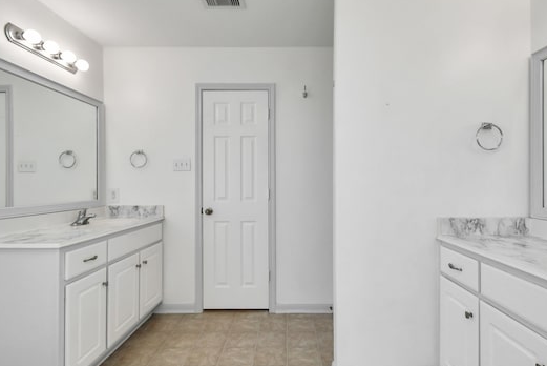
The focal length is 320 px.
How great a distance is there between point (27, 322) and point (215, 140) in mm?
1893

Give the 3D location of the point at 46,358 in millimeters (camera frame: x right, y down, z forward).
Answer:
(-1177, 909, 1733)

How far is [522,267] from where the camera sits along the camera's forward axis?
1186mm

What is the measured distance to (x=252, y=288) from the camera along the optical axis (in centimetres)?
305

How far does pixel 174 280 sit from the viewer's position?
3.07 meters

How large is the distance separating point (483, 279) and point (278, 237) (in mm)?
1838

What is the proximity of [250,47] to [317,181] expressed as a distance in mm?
1422

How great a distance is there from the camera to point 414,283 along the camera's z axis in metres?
1.87

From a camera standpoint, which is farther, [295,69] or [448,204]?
[295,69]

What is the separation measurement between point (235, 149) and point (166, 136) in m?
0.67

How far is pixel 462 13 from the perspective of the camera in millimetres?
1840

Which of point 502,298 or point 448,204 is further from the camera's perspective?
point 448,204

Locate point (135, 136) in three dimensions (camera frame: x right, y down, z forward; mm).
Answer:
(-1299, -446, 3068)

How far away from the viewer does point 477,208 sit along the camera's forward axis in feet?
6.08

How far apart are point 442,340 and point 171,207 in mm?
2415

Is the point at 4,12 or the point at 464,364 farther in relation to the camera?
the point at 4,12

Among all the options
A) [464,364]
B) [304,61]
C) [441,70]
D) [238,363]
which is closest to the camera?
[464,364]

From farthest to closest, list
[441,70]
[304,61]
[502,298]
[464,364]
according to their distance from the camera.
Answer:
[304,61] > [441,70] > [464,364] > [502,298]

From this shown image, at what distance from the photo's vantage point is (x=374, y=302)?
1.89 m

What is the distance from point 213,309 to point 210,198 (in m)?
1.06

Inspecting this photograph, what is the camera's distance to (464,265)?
61.9 inches

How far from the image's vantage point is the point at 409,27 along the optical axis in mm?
1865

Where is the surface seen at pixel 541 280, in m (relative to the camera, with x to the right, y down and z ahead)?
(0.98, 0.35, 1.11)
